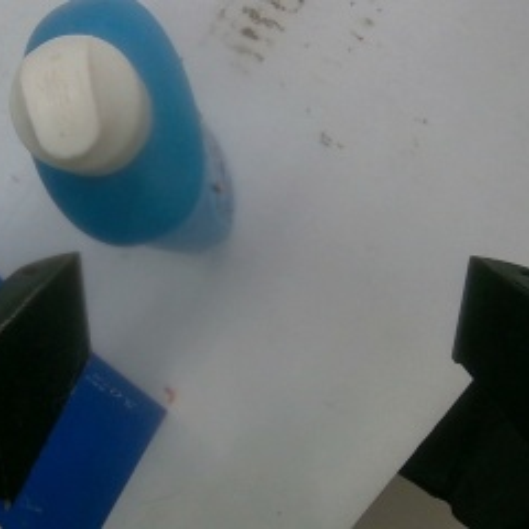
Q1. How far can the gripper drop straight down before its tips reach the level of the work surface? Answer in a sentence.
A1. The fingertips are 18.7cm off the work surface.

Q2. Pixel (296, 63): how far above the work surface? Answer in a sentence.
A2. Measured up from the work surface, pixel (296, 63) is at 0.0cm.

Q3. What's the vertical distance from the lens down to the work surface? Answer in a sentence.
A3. The camera is 30.1cm above the work surface.

